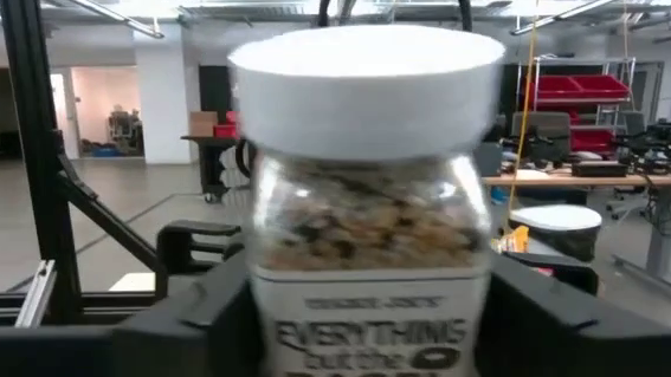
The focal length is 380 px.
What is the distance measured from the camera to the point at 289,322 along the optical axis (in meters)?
0.069

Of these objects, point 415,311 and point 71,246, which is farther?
point 71,246

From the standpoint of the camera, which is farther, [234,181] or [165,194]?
[165,194]

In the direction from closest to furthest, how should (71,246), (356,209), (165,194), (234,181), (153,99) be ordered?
(356,209)
(71,246)
(234,181)
(165,194)
(153,99)

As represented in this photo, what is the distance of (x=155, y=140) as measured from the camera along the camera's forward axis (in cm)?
506.0

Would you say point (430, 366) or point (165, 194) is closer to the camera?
point (430, 366)

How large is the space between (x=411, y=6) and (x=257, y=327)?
5.288 m

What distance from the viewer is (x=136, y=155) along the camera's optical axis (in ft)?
17.063

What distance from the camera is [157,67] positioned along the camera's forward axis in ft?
15.968

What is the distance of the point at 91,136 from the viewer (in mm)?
4994

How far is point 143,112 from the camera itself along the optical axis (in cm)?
496.1

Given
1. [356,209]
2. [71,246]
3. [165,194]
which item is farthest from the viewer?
[165,194]

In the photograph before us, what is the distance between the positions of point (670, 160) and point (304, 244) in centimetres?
308.1

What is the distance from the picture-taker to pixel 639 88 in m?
4.508

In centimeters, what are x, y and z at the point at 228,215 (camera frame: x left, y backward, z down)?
(99.5, -353.3, 25.4)

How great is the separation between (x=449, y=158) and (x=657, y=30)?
20.124 ft

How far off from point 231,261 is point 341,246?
3.3cm

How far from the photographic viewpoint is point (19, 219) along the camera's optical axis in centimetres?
342.0

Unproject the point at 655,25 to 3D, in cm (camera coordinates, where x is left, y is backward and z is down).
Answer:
(-372.3, -452.3, -190.6)

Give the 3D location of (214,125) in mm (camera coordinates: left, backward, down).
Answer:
(1178, -3677, -610)

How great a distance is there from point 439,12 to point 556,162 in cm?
306.2

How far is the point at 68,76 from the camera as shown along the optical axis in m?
4.673

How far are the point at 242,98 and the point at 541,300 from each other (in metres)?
0.063
